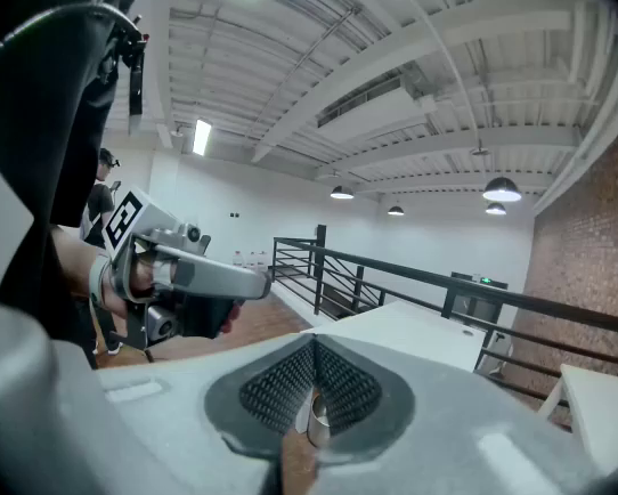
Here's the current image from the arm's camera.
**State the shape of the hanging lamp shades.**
Rounded domes

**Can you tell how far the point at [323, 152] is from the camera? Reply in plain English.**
The camera is 3.57 m from the point at [323, 152].

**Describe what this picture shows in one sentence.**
A wide-angle view past a gripper's dark textured fingers shows a person's arm with another handheld gripper device, someone standing in the background, and a white room with metal railings, pale tables and a brick wall.

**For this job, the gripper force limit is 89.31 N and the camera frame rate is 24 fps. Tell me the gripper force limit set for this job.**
The gripper force limit is 89.31 N.

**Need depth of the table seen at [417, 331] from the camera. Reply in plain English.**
Approximately 0.71 m.

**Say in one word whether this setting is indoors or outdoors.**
Indoors

